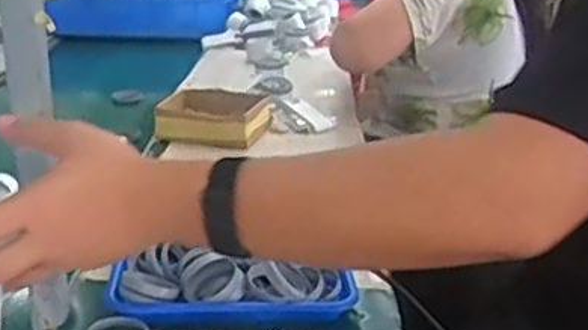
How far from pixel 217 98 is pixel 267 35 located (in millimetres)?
585

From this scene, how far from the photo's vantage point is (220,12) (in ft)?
7.075

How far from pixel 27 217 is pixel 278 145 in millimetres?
824

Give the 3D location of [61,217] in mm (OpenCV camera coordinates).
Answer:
(-165, 37, 589)

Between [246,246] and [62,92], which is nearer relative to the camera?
[246,246]

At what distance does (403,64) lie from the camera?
4.985 feet

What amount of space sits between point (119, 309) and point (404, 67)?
0.862 m

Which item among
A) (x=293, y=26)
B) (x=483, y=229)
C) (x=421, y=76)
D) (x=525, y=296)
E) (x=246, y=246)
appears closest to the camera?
(x=483, y=229)

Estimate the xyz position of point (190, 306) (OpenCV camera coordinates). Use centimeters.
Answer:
(-9.9, 13.6, 80.8)

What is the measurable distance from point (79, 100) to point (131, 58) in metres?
0.219

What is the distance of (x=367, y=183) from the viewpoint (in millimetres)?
538

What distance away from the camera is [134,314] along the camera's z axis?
0.801 meters

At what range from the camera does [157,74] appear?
2.231 metres

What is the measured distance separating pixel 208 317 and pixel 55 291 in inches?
5.81

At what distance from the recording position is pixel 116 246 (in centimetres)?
60.8

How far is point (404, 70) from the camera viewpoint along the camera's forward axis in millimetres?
1521

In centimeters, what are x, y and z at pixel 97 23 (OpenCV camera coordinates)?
(-49.9, -35.9, 211.7)

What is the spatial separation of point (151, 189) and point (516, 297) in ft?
1.187

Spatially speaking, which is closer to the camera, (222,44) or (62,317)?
(62,317)

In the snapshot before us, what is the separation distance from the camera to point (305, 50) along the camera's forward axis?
1957mm

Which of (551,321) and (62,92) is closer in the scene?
(551,321)

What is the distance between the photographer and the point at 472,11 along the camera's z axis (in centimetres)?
147.7

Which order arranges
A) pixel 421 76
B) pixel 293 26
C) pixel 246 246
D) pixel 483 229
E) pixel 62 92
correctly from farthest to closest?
pixel 62 92 → pixel 293 26 → pixel 421 76 → pixel 246 246 → pixel 483 229
